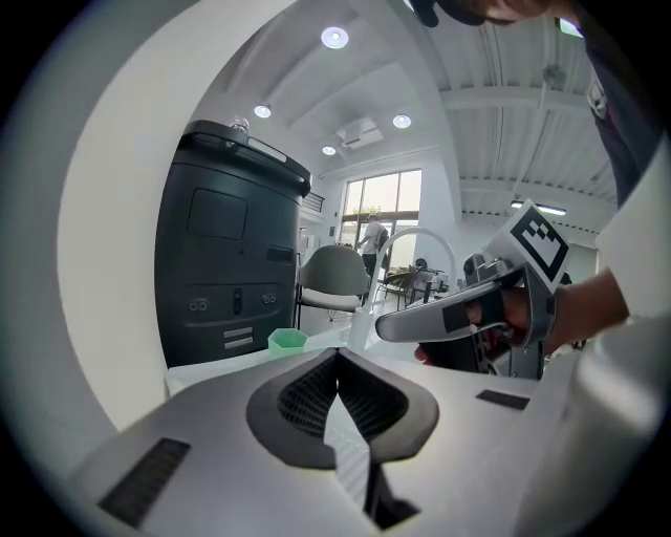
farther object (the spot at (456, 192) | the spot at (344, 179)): spot at (344, 179)
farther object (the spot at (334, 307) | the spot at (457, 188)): spot at (457, 188)
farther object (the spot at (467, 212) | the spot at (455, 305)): spot at (467, 212)
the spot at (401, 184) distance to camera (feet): 15.4
